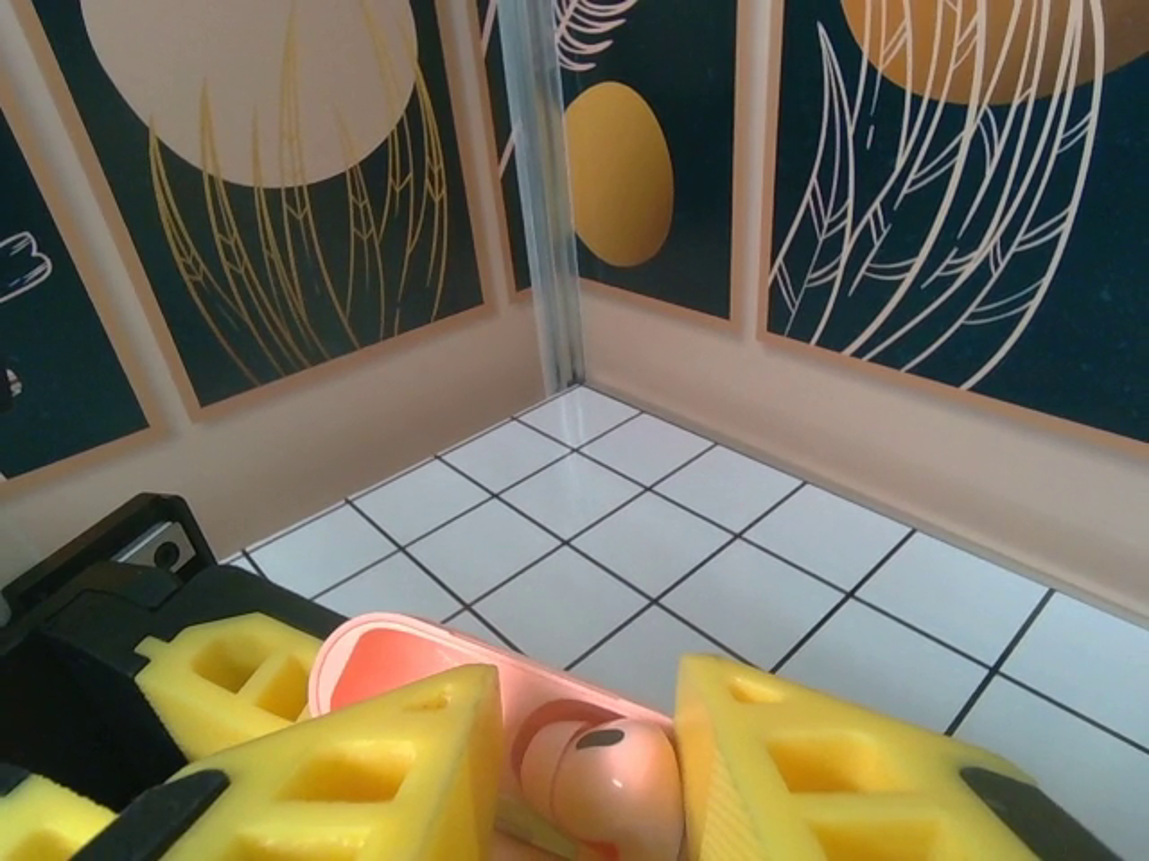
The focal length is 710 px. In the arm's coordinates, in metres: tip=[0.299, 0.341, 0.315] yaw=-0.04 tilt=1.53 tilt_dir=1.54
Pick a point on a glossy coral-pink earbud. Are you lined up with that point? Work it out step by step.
Glossy coral-pink earbud: pixel (602, 782)
Spot straight below the gripper: (589, 700)
Offset right in the image ~ 0.001 m
Offset up in the image ~ -0.011 m
Image right, in the arm's axes = (cos(yaw), sin(yaw)) = (cos(-0.04), sin(-0.04)) = (0.999, -0.040)
Image up, in the arm's axes = (-sin(yaw), cos(yaw)) = (0.040, 0.999)
Move = offset right * image right + offset up * image up = 0.001 * (0.999, -0.040) + (-0.011) * (0.040, 0.999) = (0.001, -0.011) m
New position = tip + move = (0.299, 0.341) + (0.001, -0.011) = (0.300, 0.330) m
Length of the move = sqrt(0.001**2 + (-0.011)**2) = 0.011 m
Lined up (within 0.02 m)? 0.011 < 0.02, so yes
